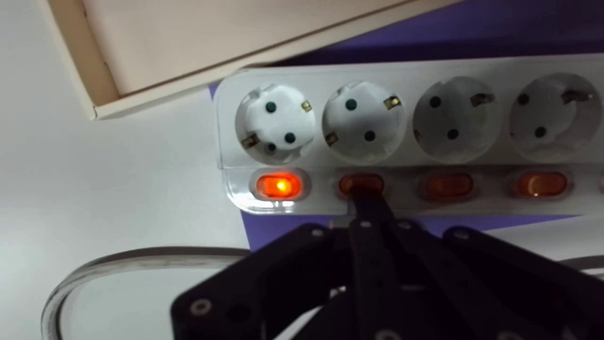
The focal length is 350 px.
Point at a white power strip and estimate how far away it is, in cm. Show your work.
Pixel: (493, 119)
Endpoints: (409, 62), (411, 213)
Size in the image = sqrt((411 - 409)**2 + (213 - 62)**2) = 151 px
True size ~ 7.0 cm
Depth = focal length * true size / size in the image = 350 * 7.0 / 151 = 16.2 cm
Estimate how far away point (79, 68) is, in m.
0.19
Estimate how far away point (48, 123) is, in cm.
21.9
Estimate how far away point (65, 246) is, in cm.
23.8
